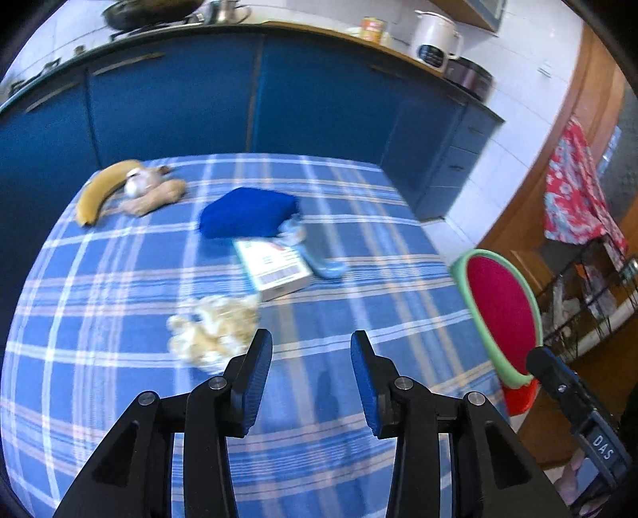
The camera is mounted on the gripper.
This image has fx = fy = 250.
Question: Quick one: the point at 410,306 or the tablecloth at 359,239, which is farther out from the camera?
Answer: The tablecloth at 359,239.

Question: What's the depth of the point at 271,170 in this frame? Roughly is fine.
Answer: 0.34 meters.

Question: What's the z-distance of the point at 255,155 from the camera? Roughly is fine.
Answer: 0.37 meters.

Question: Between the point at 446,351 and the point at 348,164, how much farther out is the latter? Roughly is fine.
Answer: 0.20 meters.

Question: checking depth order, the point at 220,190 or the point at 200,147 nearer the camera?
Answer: The point at 220,190.

